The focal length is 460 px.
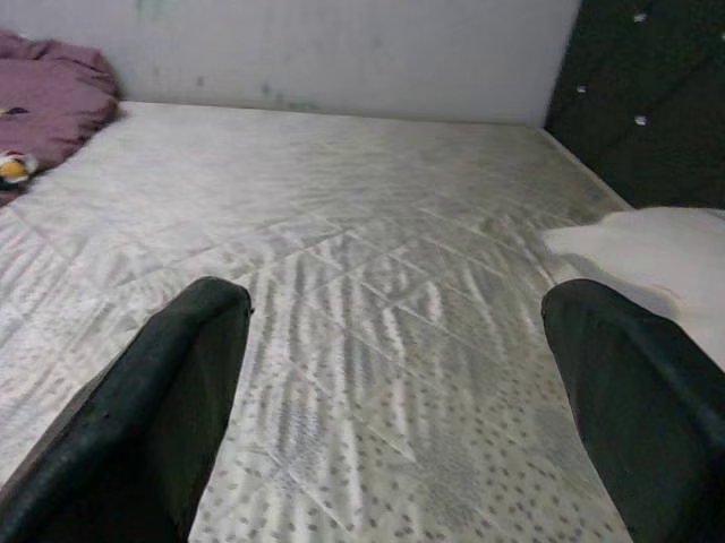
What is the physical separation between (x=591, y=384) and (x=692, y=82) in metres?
1.01

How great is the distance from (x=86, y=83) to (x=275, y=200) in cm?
66.4

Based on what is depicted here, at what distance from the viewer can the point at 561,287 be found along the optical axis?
101 mm

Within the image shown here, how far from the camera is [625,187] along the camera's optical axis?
1008 mm

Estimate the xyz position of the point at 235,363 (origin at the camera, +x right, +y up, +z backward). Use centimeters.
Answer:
(-2.6, -2.0, -9.6)

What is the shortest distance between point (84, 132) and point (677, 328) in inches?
47.97

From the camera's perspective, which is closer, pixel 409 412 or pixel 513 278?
pixel 409 412

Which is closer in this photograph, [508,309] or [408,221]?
[508,309]

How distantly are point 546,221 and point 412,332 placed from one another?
17.69 inches

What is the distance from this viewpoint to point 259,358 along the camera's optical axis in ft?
1.84

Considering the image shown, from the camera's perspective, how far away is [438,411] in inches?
20.45

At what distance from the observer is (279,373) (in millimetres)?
543

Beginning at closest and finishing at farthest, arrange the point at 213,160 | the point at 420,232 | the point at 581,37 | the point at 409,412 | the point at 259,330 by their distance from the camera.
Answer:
the point at 409,412, the point at 259,330, the point at 420,232, the point at 213,160, the point at 581,37

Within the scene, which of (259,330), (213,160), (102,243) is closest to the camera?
(259,330)

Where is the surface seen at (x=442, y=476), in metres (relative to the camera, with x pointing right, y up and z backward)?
(0.078, -0.207, -0.455)

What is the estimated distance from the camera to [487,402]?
537 mm

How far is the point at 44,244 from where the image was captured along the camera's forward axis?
71.2 centimetres

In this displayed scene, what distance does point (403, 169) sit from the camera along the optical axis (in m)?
1.05

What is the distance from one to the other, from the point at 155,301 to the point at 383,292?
31.7 cm

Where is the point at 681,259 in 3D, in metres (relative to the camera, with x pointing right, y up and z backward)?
(0.391, 0.009, -0.566)

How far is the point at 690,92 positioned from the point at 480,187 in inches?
16.04

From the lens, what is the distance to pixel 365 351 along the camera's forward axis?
0.58 m

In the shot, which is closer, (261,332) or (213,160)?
(261,332)
